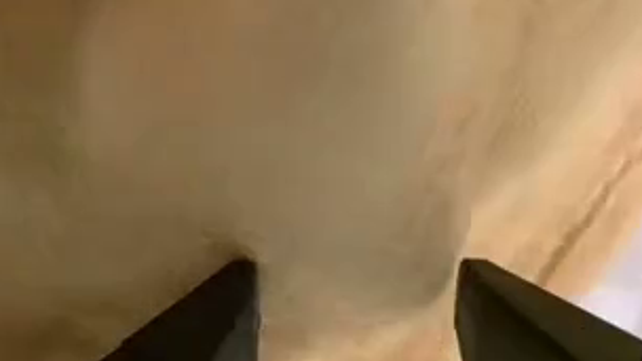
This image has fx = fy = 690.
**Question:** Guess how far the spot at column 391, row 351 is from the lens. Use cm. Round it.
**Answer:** ~15 cm.

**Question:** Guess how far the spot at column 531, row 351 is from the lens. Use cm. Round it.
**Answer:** ~8 cm.

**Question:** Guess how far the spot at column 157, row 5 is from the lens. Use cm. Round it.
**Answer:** ~8 cm.

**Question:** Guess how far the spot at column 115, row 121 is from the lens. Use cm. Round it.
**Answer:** ~9 cm.

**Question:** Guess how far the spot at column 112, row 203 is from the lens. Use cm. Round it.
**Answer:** ~10 cm.

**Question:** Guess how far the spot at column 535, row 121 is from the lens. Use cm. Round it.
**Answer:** ~12 cm.

